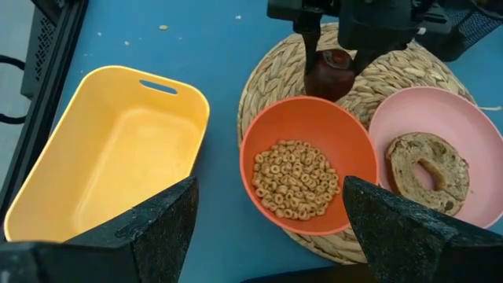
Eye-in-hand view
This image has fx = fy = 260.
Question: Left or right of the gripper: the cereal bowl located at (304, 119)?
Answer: Looks like right.

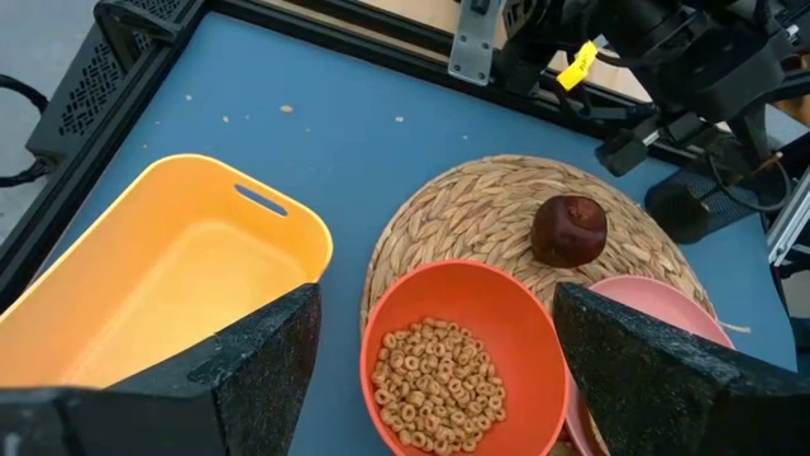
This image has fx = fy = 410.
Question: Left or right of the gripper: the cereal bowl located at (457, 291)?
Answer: Looks like right.

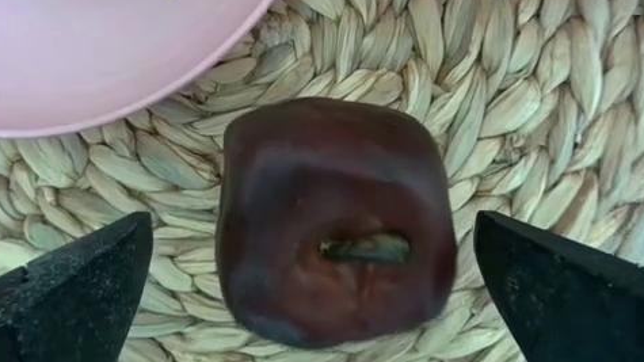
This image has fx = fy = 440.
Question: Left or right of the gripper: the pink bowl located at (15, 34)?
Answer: Looks like left.

